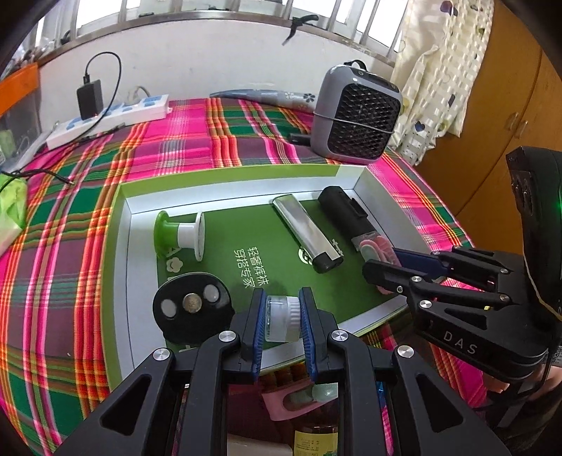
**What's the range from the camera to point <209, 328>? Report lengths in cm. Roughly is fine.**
11

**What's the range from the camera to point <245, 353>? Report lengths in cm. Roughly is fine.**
7

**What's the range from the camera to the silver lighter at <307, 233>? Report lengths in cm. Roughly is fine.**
17

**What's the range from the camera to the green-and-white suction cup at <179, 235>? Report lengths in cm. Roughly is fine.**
13

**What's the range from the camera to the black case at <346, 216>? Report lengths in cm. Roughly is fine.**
18

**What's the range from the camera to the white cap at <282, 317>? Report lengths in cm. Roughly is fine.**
10

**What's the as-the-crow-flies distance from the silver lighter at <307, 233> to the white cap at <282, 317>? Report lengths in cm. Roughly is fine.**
8

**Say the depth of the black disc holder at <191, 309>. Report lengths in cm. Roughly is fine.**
10

